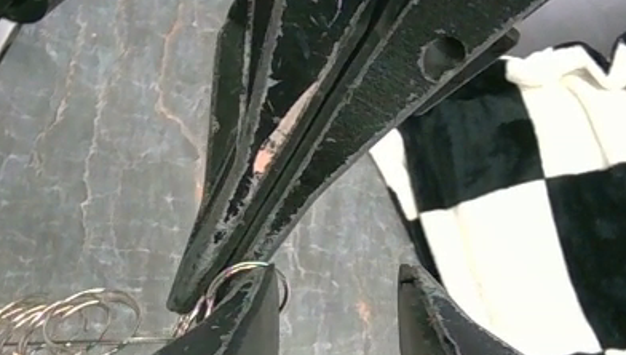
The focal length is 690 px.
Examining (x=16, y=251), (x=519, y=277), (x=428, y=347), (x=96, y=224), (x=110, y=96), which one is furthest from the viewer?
(x=519, y=277)

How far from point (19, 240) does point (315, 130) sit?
1.060ft

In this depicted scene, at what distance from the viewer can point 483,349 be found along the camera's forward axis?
0.094m

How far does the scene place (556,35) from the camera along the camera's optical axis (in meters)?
0.731

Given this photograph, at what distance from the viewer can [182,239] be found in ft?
1.578

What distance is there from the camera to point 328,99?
0.137 meters

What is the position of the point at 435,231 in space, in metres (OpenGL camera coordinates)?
(0.113, -0.050, -0.631)

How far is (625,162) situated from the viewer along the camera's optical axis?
0.555 meters

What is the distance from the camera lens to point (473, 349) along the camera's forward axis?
94mm

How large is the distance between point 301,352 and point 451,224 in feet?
0.627

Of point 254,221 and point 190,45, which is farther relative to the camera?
point 190,45

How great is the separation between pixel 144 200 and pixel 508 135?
32.3 centimetres

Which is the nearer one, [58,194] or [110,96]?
[58,194]

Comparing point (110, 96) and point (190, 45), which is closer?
point (110, 96)

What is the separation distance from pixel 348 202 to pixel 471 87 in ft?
0.532

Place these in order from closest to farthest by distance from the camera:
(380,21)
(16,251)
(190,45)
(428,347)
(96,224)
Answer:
(428,347) < (380,21) < (16,251) < (96,224) < (190,45)

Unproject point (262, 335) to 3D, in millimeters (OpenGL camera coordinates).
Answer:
(-9, -28, -120)

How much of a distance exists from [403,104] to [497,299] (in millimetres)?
512

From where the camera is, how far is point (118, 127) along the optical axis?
0.470 m

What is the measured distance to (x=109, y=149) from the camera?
1.512ft

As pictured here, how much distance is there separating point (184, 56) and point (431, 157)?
24.8 cm

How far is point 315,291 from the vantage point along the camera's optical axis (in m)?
0.553

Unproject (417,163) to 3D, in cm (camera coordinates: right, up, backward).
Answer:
(9.8, 1.2, -64.1)
